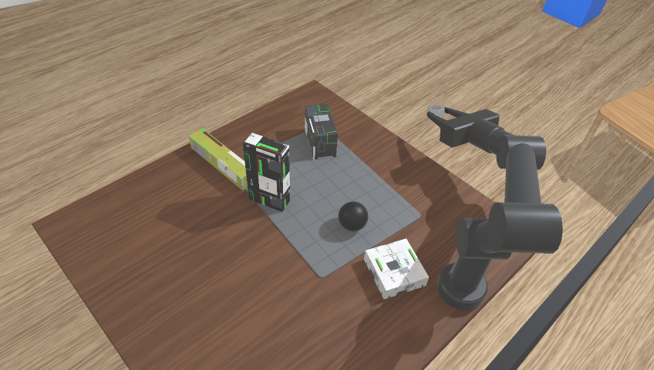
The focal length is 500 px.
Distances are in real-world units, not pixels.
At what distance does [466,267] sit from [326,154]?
0.480m

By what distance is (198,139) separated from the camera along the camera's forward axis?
123.0cm

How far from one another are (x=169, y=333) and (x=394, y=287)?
43.8 centimetres

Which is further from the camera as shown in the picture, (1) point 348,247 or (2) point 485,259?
(1) point 348,247

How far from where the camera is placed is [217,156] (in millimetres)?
1190

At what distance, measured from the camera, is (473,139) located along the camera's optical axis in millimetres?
1143

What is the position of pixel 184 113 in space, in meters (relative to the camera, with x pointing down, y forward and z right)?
(-0.401, 2.789, -0.799)

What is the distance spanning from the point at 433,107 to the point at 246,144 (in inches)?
20.88

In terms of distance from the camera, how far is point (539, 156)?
1036 mm

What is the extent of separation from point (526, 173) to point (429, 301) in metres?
0.321

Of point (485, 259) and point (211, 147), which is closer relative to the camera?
point (485, 259)

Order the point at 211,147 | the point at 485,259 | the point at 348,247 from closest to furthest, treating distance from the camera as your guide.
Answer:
the point at 485,259, the point at 348,247, the point at 211,147

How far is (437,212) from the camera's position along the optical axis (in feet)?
3.805

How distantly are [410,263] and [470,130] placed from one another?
0.351m

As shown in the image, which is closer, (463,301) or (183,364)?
(183,364)

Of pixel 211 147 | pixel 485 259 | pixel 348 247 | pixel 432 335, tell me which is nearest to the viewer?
pixel 485 259

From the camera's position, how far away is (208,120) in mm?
2758

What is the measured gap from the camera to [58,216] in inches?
43.54

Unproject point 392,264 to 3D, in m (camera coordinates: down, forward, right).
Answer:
(0.163, 1.015, 0.135)

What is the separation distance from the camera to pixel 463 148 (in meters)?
2.690

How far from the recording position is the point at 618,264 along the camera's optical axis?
221.2 cm

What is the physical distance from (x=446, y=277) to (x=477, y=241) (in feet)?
0.590

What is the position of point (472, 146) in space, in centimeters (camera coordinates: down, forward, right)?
(-20.8, 270.1, 79.1)
